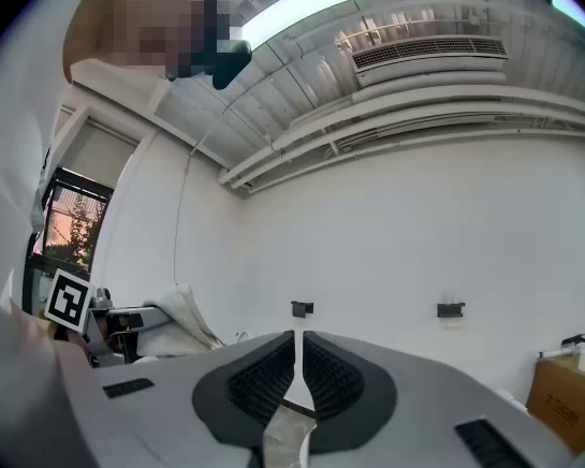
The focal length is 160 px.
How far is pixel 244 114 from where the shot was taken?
66.95 inches

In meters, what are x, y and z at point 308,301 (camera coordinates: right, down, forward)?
(0.153, 0.640, 1.454)

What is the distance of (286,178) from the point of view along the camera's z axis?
2.225 meters

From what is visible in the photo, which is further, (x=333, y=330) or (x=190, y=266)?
(x=190, y=266)

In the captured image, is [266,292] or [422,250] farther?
[266,292]

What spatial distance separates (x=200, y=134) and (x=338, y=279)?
8.111ft

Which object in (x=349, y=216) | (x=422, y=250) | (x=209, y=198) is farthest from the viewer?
(x=209, y=198)

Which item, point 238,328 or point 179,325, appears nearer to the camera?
point 179,325

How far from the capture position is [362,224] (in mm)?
1405

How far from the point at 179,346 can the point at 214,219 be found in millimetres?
2173

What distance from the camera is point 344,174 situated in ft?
5.580

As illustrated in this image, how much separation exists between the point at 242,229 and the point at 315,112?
1832mm

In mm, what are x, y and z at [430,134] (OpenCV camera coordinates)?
(1352, -1026, 1184)

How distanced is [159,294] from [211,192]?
228.2cm

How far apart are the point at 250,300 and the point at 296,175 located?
1728 mm

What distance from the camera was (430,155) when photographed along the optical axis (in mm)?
1201

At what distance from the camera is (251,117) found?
1.751 meters

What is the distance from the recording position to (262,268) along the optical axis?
1929 millimetres

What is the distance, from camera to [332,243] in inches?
59.70

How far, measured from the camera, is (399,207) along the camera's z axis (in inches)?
49.32

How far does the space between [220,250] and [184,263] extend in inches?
20.77

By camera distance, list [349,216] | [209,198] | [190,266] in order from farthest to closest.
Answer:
1. [209,198]
2. [190,266]
3. [349,216]

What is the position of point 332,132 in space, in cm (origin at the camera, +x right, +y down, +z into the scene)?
(38.0, -100.3, 144.7)
